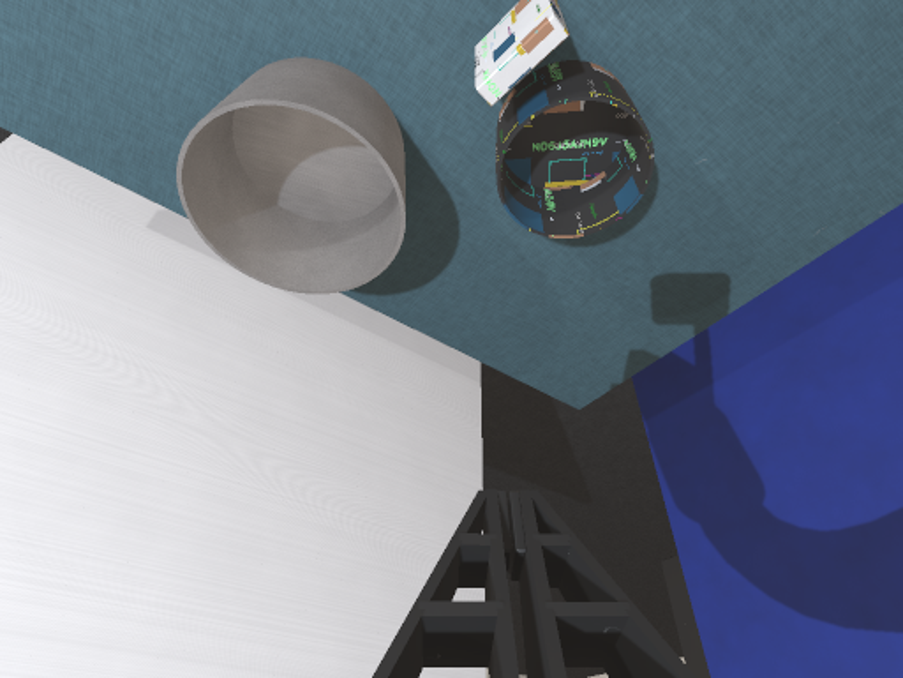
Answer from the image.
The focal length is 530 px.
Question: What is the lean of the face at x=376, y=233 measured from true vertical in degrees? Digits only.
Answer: 5

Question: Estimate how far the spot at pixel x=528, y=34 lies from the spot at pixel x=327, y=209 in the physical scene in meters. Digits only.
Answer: 0.227

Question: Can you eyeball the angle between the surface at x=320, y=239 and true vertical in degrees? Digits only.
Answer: 6

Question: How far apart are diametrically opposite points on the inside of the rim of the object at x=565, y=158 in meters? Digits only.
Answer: 0.102

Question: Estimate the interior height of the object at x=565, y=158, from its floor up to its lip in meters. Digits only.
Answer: 0.062

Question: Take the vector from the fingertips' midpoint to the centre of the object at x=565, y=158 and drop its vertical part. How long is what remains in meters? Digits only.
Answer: 0.100

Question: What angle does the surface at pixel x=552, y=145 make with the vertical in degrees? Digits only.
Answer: 90

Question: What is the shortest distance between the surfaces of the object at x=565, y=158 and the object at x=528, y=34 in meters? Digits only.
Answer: 0.023

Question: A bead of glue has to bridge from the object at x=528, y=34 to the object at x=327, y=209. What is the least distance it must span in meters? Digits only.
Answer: 0.069

